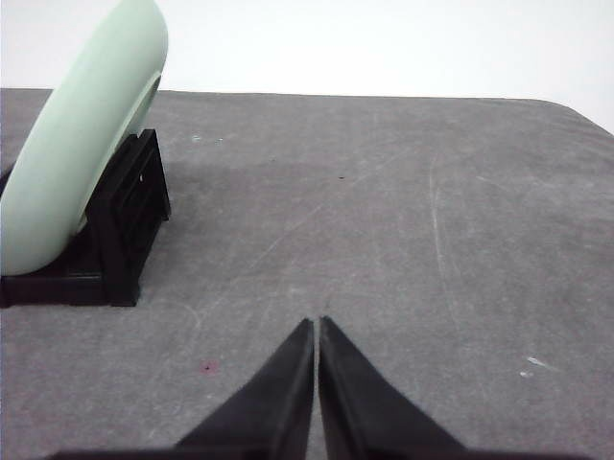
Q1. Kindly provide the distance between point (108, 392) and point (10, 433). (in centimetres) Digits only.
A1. 4.7

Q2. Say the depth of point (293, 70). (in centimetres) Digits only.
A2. 66.5

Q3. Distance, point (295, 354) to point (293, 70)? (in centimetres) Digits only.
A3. 62.9

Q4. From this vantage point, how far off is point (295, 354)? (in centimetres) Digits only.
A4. 9.8

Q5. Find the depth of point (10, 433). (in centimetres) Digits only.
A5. 21.2

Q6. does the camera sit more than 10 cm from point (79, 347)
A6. yes

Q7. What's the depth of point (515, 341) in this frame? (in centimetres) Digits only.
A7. 27.4

